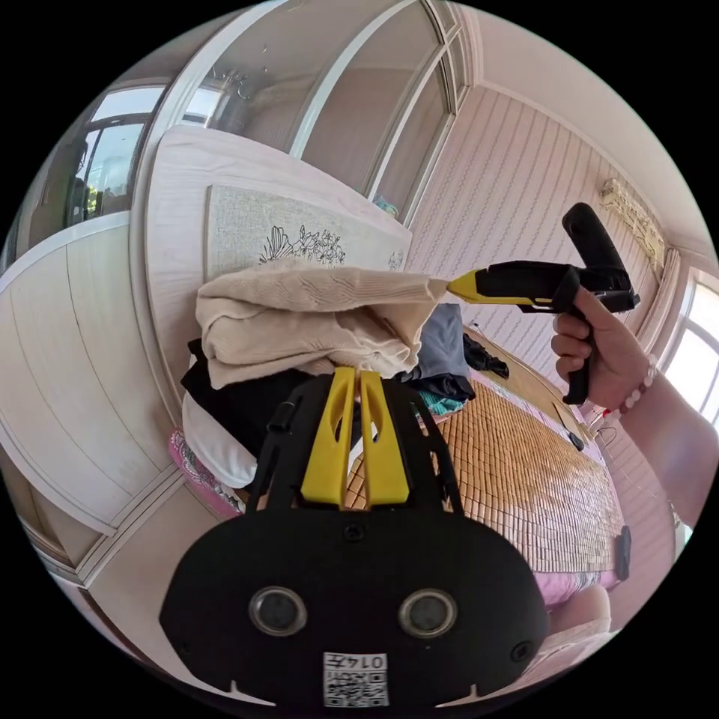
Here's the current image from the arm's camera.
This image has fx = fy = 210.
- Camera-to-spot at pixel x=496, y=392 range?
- 1141 millimetres
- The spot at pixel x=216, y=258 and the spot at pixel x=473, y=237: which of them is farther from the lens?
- The spot at pixel x=473, y=237
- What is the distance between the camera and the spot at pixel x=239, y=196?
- 333 millimetres
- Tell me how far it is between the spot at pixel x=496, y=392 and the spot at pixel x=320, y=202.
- 1328 millimetres
